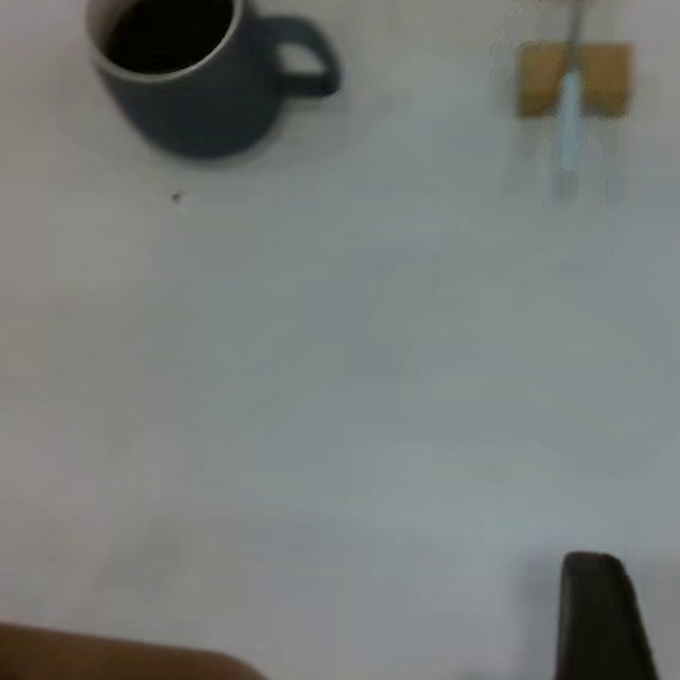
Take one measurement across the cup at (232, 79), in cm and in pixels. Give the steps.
Real size ≈ 12.6 cm
Edges: (101, 79), (340, 79)
Apparent size = 340 − 101 = 239 px
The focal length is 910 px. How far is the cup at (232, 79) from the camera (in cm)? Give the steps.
Depth = focal length × real size ÷ apparent size = 910 × 12.6 ÷ 239 = 48.0 cm
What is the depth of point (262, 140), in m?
0.524
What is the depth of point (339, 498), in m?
0.475
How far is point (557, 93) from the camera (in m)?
0.500
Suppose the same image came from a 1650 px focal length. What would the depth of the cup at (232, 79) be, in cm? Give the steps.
Depth = focal length × real size ÷ apparent size = 1650 × 12.6 ÷ 239 = 87.0 cm
